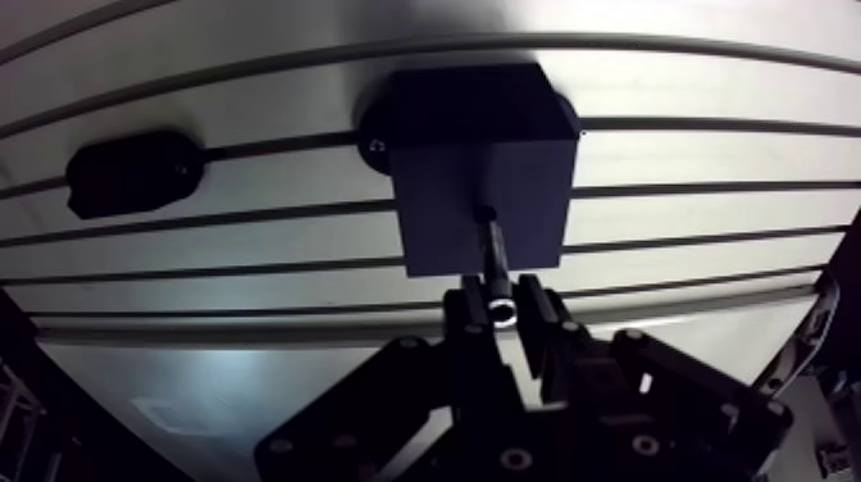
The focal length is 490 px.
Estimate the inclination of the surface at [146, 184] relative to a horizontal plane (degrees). 18 deg
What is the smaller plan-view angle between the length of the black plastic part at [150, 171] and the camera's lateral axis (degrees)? 2 deg
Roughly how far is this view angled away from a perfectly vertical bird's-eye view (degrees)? 45 deg
